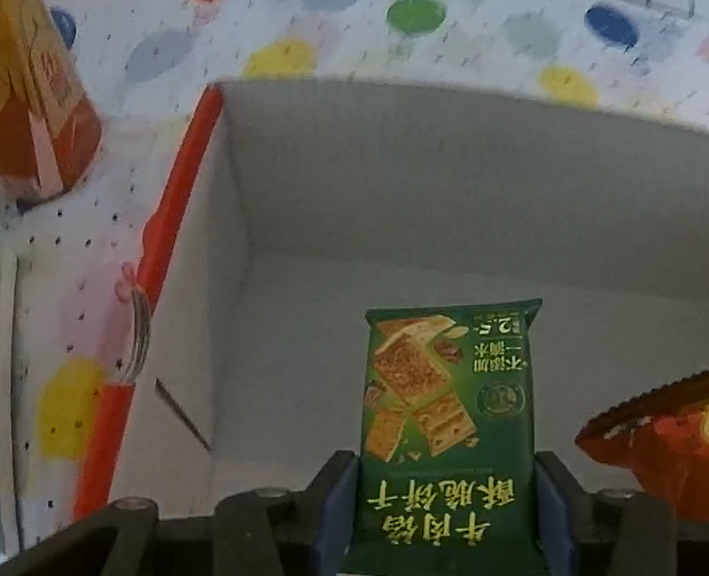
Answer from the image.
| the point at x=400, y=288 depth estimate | 281 mm |
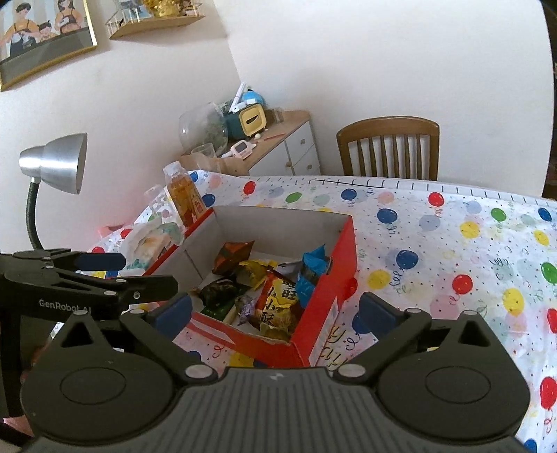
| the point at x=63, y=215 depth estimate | 610 mm |
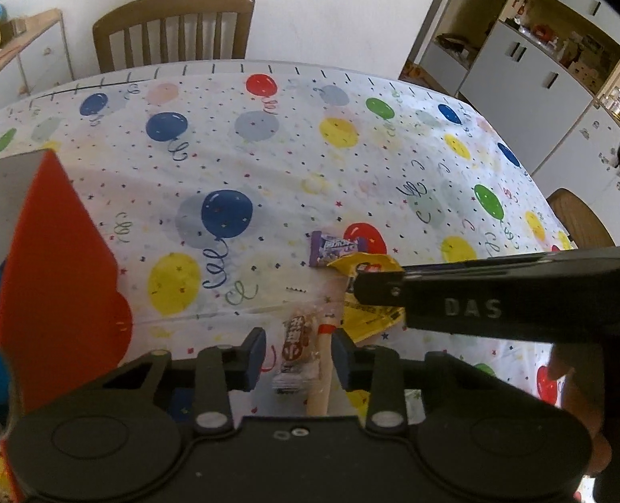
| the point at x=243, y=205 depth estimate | 218 mm |
